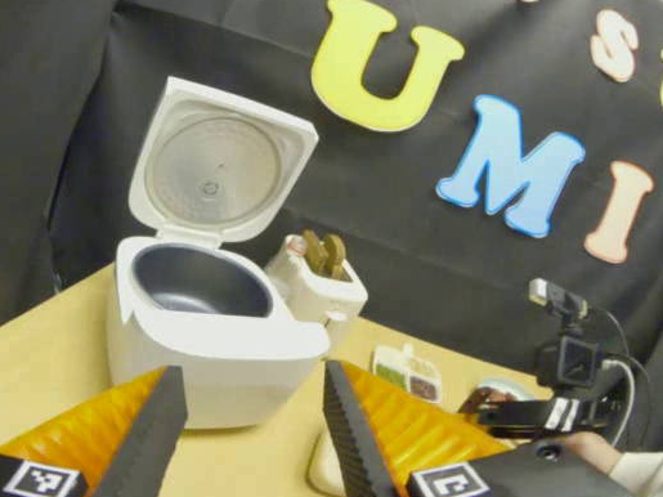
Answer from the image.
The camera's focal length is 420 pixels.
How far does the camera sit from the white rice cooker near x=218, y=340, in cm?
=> ~41.3 cm
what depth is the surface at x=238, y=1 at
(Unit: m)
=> ~0.820 m
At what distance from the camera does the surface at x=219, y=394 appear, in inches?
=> ~17.2 in
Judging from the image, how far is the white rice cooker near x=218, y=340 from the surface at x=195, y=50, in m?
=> ~0.821 m
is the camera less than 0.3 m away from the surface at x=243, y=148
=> no
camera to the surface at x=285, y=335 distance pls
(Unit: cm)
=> ~47.7 cm
